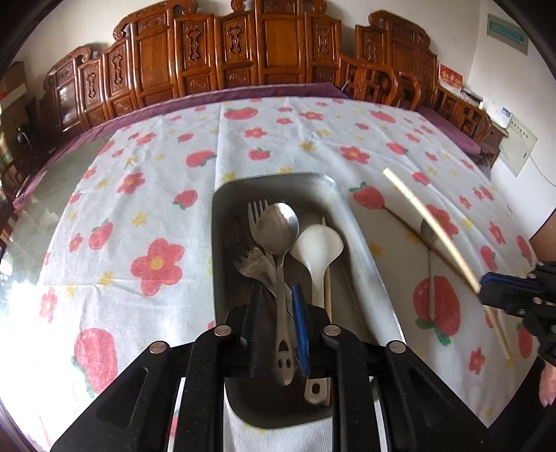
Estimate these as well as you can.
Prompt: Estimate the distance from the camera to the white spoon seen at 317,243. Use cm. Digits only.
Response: 18.8

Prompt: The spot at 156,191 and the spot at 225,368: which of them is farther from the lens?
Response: spot at 156,191

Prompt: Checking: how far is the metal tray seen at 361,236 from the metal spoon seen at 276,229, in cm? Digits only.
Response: 7.7

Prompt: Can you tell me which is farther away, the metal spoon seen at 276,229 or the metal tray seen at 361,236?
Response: metal spoon

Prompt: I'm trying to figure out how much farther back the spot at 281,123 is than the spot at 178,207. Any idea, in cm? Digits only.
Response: 13.9

